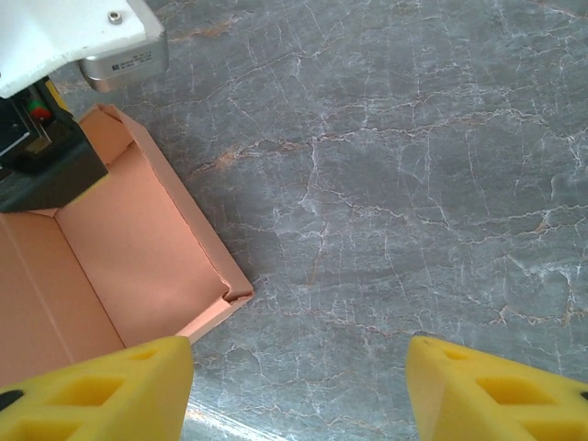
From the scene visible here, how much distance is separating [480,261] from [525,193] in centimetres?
4.6

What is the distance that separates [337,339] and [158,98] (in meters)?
0.213

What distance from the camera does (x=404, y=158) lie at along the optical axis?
21.9cm

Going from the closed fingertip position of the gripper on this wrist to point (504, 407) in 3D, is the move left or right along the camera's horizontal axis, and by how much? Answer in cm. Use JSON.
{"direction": "right", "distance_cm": 3.4}

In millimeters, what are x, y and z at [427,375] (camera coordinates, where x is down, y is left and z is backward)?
(35, -29, -80)

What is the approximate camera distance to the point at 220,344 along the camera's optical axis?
0.759 ft

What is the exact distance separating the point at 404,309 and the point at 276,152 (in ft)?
0.417

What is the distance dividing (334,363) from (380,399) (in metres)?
0.032

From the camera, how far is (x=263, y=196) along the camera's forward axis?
23.7cm

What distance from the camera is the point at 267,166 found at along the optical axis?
0.785 ft

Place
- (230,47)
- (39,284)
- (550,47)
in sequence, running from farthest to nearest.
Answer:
(230,47) > (39,284) > (550,47)

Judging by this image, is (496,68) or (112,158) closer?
(496,68)

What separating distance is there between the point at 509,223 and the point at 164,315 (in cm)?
22.2

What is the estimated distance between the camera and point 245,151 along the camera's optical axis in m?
0.244

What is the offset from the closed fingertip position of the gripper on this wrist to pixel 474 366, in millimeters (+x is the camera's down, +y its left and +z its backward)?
(-5, -36, 20)

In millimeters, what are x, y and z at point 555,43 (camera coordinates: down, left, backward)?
(-101, -149, -206)

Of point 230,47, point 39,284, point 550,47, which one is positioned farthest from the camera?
point 230,47

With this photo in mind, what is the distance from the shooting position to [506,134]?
20.6 cm

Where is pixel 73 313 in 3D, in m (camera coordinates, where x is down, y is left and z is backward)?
(0.063, 0.146, -0.233)

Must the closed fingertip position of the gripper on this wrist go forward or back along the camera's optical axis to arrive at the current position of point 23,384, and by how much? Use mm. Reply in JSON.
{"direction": "back", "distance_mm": 27}

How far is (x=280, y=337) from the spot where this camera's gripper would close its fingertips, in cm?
13.6

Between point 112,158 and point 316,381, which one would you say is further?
point 112,158

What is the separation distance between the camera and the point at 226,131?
25.0cm

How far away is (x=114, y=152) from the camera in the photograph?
10.21 inches

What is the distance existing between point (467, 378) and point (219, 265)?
0.160 m

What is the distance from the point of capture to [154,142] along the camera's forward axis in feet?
0.848
